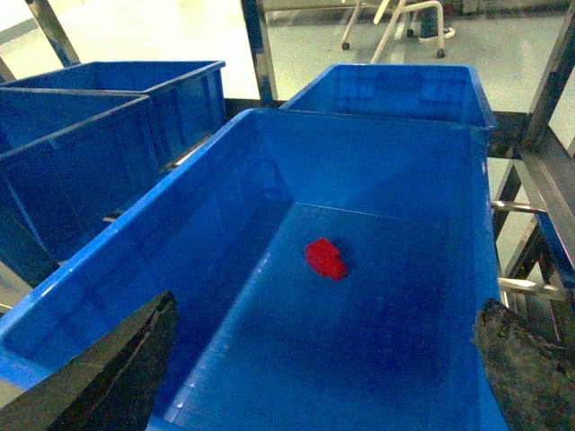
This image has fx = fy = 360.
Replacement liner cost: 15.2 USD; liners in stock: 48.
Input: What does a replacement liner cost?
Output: 15.2 USD
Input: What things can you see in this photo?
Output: I can see blue bins, a small red object, metal rails and two dark gripper fingers at the lower edges.
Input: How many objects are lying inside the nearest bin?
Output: There is one object inside the nearest bin.
Input: Would moving the gripper 0.4m in its pointing direction leave it still before the spot at (x=324, y=259)? Return a boolean.
Output: False
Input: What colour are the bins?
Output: The bins are blue.
